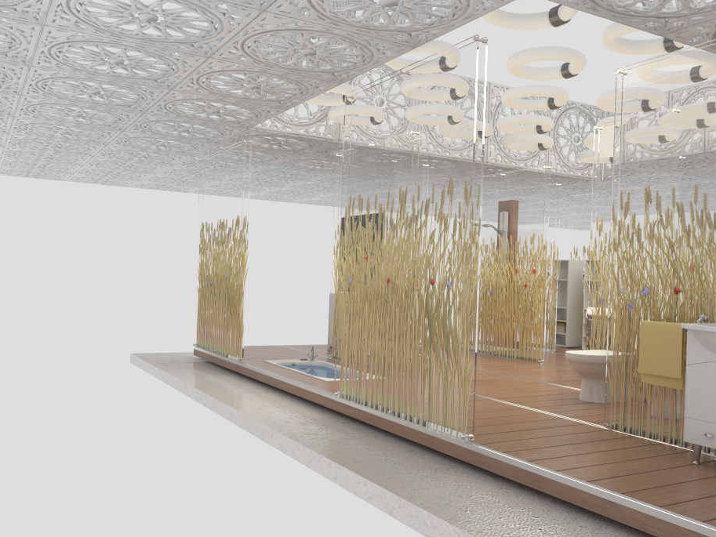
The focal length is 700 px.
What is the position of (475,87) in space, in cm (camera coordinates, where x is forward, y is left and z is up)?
(444, -75, 116)

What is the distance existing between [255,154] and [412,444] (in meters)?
6.28

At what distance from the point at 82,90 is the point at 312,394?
3.81 m

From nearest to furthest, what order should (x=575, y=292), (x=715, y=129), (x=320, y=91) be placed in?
(x=715, y=129) < (x=320, y=91) < (x=575, y=292)

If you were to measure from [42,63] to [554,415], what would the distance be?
524cm

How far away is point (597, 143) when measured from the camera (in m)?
6.74

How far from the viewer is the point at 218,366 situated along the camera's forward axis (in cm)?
897

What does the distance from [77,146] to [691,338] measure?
8.90 metres

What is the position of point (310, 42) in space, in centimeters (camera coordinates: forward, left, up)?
(530, 36, 171)

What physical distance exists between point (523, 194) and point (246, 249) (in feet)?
12.6

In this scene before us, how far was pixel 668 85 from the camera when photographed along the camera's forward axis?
15.2 feet

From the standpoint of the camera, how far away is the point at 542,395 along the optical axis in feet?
21.0

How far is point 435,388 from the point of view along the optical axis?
4678 millimetres

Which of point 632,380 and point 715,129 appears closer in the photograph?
point 715,129

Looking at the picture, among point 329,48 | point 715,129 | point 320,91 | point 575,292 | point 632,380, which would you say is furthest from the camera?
point 575,292

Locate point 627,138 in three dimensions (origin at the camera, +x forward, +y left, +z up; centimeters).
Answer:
(490, -191, 92)

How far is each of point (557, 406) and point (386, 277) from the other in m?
1.92

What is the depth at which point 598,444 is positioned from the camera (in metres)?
4.46

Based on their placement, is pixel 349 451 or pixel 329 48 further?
pixel 329 48

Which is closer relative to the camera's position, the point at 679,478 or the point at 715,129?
the point at 679,478

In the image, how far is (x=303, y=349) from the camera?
9880 mm

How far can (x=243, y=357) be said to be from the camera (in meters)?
8.20

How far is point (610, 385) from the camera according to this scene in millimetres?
4936
